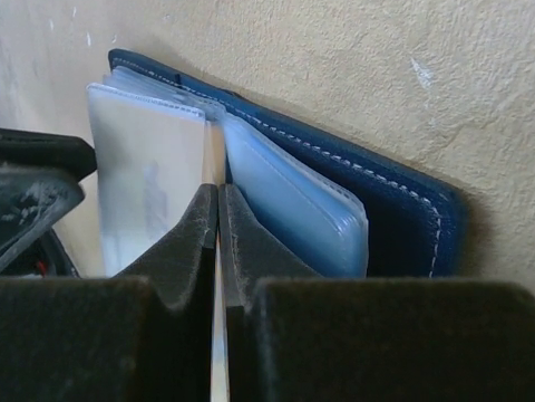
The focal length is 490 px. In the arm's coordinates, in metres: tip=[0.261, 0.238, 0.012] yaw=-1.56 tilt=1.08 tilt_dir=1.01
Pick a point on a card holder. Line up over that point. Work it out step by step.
Card holder: pixel (417, 212)
Where the gripper would land: (235, 187)
Gap right in the image ~ 0.065 m
Gap up in the image ~ 0.024 m, ignoring height (the point only appears below the landing spot because of the viewpoint)
Image right, in the arm's axes = (cos(yaw), sin(yaw)) = (cos(-1.56), sin(-1.56)) = (0.011, -1.000)
Image up, in the arm's axes = (-sin(yaw), cos(yaw)) = (1.000, 0.011)
Move = gap right * image right + gap up * image up = 0.065 * (0.011, -1.000) + 0.024 * (1.000, 0.011) = (0.025, -0.065) m
Goal = tip + move = (0.261, 0.238) + (0.025, -0.065) = (0.286, 0.173) m
Distance to move = sqrt(0.025**2 + (-0.065)**2) = 0.070 m
Already lined up (within 0.02 m)? 0.070 >= 0.02, so no
